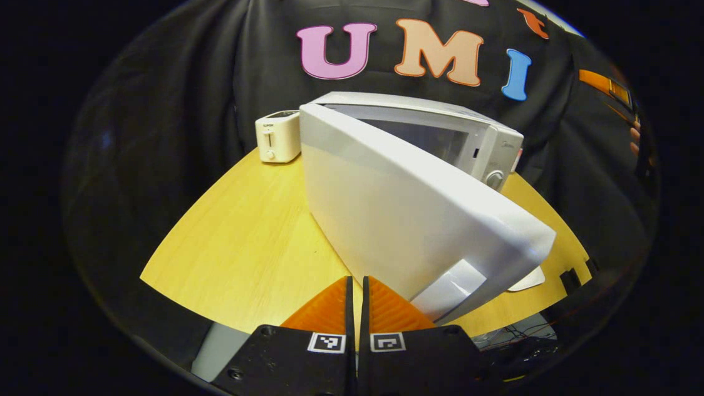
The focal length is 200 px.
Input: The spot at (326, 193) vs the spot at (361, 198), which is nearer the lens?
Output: spot at (361, 198)
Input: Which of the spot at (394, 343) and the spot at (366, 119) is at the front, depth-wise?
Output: spot at (394, 343)
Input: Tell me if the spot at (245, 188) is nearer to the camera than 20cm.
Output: no
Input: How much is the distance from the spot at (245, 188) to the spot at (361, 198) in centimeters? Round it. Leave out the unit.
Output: 42
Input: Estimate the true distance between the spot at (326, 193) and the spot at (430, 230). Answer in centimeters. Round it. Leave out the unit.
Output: 18
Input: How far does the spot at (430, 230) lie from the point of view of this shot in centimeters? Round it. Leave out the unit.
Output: 12
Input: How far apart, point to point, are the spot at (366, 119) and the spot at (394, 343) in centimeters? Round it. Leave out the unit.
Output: 34
